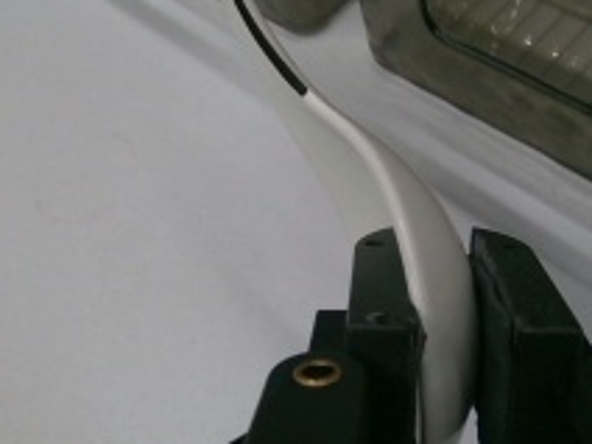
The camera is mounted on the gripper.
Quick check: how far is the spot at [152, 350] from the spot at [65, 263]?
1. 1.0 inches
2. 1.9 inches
2.
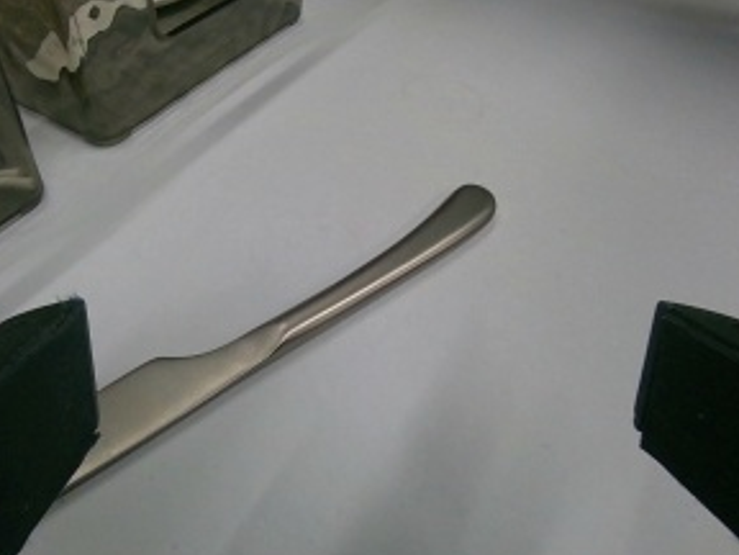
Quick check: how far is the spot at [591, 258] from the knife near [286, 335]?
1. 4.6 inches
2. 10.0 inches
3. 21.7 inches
1.
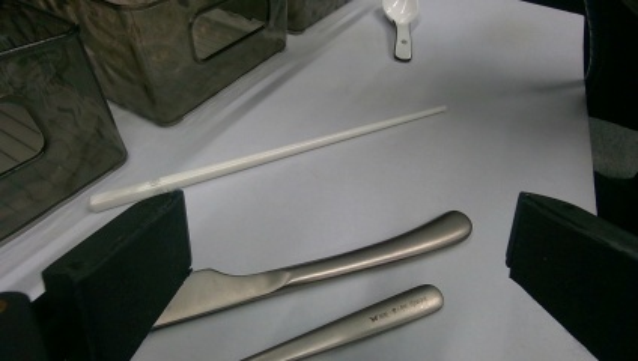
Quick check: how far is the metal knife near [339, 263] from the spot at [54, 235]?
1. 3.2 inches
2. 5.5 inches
2.
